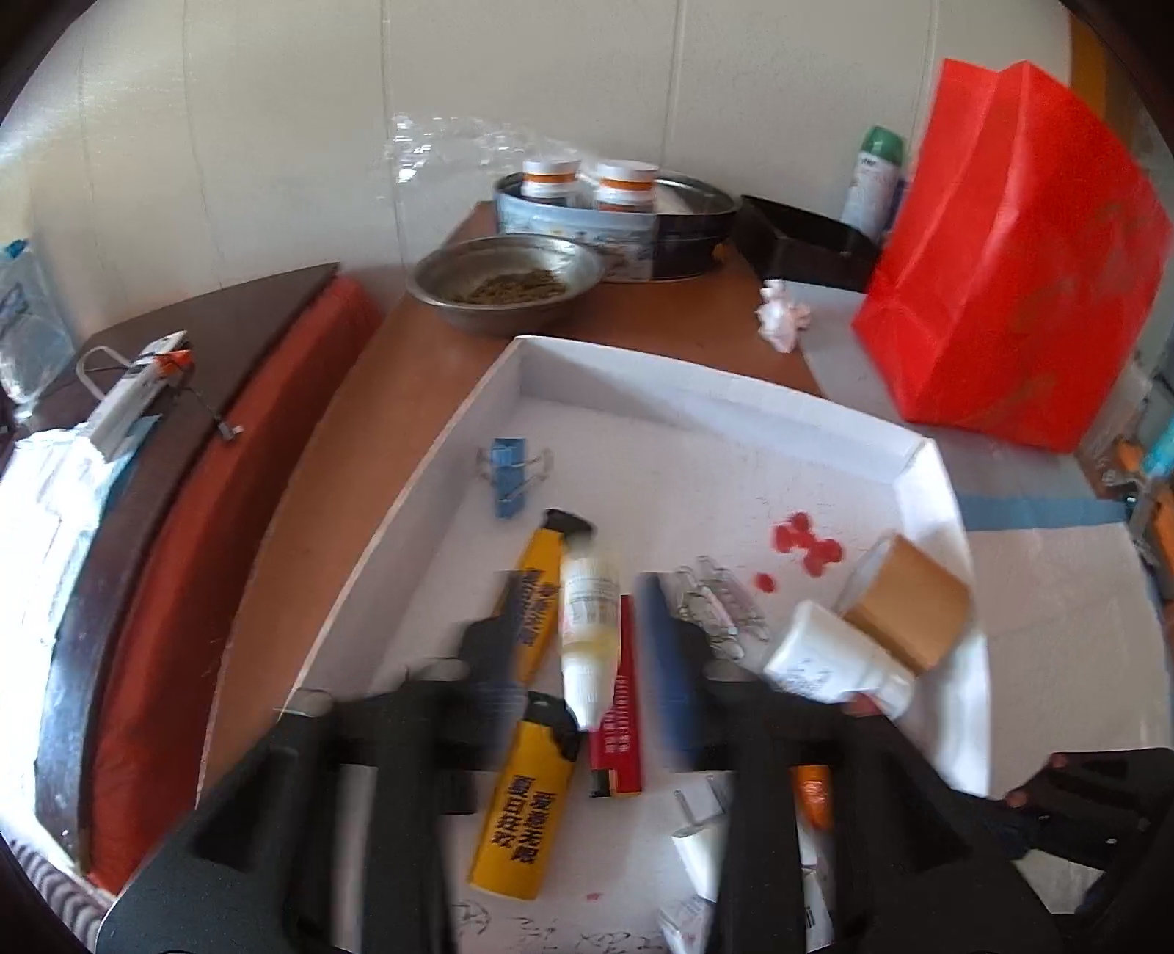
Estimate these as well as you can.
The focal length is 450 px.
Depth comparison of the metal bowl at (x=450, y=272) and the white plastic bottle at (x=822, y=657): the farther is the metal bowl.
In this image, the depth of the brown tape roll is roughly 13.6 centimetres.
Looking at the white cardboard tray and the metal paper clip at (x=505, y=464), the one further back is the white cardboard tray.
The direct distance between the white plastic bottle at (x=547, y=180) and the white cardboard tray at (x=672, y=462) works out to 29.9 centimetres.
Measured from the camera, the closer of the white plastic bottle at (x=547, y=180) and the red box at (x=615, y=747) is the red box.
